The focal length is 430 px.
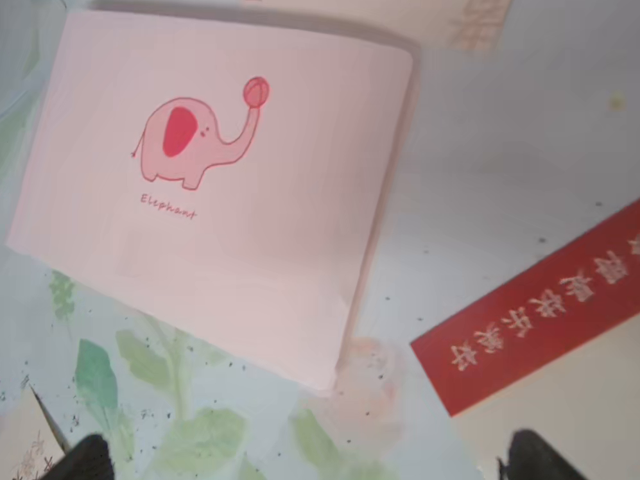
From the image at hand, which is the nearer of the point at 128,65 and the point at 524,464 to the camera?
the point at 524,464

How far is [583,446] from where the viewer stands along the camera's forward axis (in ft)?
0.538

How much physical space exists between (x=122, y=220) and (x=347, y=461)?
16.4 centimetres

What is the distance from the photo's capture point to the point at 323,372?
0.198 metres

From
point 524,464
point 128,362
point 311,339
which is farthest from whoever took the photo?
point 128,362

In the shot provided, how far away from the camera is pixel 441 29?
0.188m

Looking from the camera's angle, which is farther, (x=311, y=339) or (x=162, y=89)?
(x=162, y=89)

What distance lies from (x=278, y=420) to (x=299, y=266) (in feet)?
0.229

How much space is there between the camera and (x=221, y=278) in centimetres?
21.5

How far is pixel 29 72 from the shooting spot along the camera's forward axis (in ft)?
0.986

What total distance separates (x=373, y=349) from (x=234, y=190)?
0.320ft

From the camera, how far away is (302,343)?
0.202m

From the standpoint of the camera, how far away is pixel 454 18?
18.6 centimetres

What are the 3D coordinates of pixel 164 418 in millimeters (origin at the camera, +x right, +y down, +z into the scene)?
(-85, 89, 239)

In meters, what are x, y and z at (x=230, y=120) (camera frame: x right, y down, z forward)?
(-0.047, -0.058, 0.218)

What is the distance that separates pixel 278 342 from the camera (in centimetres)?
20.7

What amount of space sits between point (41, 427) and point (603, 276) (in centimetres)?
31.6

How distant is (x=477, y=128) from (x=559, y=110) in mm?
30

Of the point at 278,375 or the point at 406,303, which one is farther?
the point at 278,375

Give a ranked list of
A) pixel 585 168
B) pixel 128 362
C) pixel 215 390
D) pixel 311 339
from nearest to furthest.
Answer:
pixel 585 168
pixel 311 339
pixel 215 390
pixel 128 362

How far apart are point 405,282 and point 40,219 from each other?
227 millimetres

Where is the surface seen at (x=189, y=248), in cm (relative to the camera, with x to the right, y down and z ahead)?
(-6.8, 0.4, 22.2)

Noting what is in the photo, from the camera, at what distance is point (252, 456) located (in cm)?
21.7
